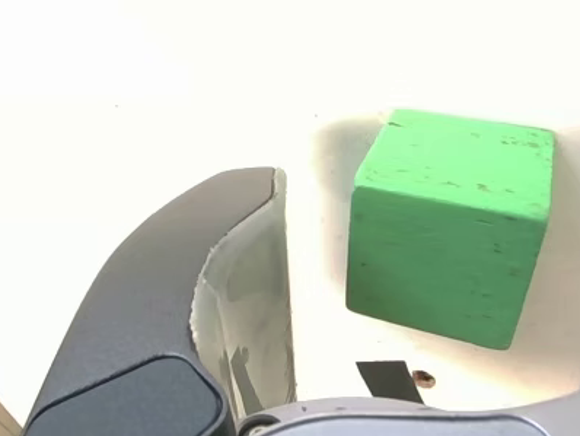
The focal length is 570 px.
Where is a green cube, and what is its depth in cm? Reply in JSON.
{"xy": [453, 226], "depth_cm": 11.9}
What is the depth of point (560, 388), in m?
0.185
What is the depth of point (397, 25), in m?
0.140
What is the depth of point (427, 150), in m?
0.133
